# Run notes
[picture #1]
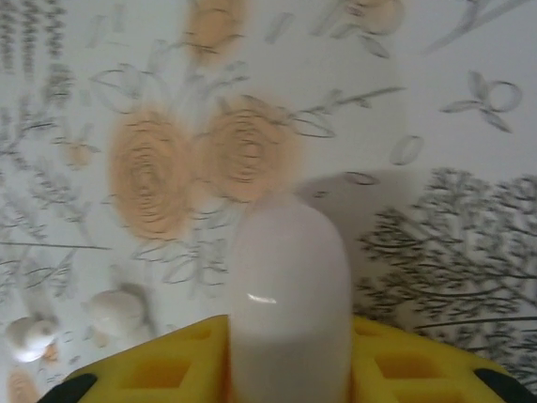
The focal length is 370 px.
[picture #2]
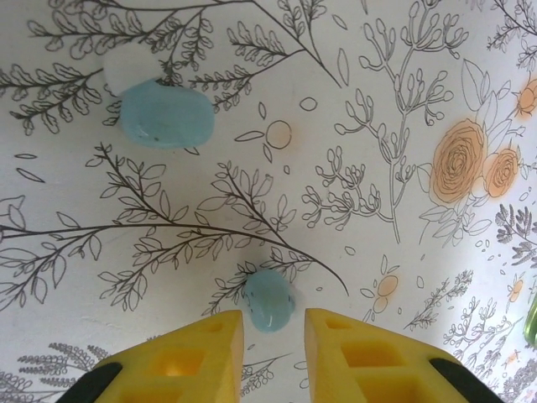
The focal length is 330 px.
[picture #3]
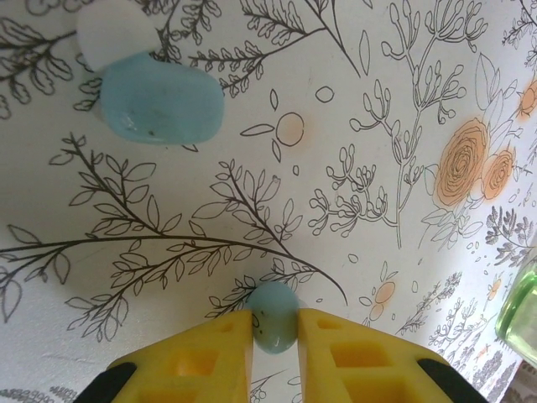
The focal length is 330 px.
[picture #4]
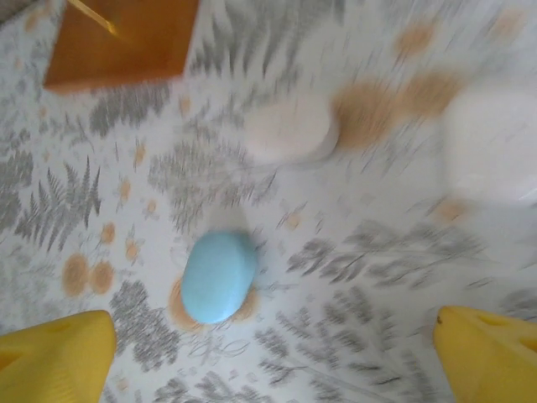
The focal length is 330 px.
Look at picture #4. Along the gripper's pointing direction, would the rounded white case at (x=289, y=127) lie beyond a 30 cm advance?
nope
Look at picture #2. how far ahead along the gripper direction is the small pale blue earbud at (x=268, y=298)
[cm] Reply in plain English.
The gripper's remaining advance to be level with the small pale blue earbud at (x=268, y=298) is 1.8 cm.
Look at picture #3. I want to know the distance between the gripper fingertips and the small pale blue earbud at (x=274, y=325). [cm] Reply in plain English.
From the end effector fingertips to the small pale blue earbud at (x=274, y=325) it is 0.2 cm.
